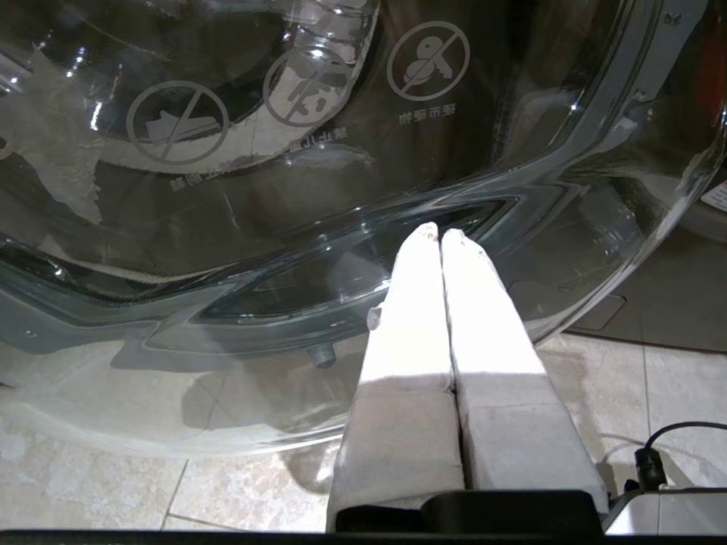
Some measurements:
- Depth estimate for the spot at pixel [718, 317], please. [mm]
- Maybe 653 millimeters.
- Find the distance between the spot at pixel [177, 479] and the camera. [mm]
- Its depth is about 748 millimeters.
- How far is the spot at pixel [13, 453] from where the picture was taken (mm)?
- Maybe 800 millimeters.
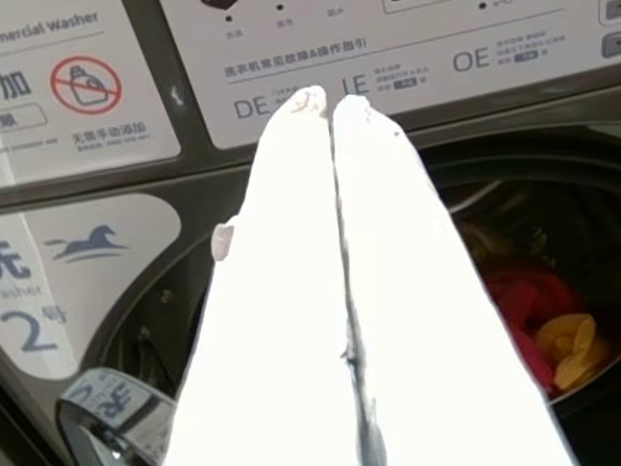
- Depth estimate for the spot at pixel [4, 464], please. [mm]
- Maybe 666 millimeters.
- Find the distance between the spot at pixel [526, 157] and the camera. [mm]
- Its depth is about 492 millimeters.
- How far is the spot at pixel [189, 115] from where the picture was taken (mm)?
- Maybe 372 millimeters.
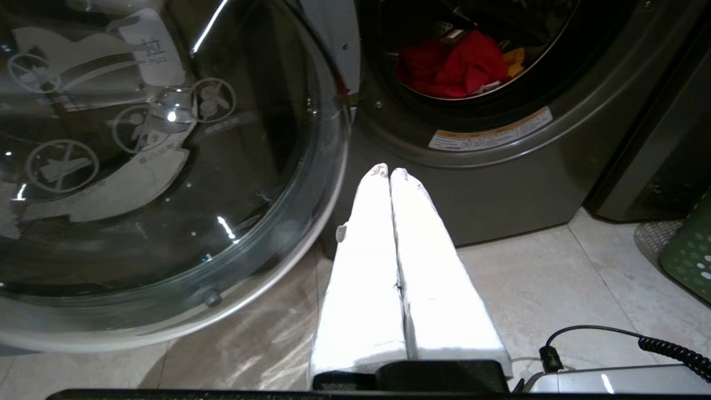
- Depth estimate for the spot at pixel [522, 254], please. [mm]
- Maybe 878 millimeters.
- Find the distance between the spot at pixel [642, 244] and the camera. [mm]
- Its depth is about 880 millimeters.
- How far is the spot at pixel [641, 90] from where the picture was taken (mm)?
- Maybe 625 millimeters.
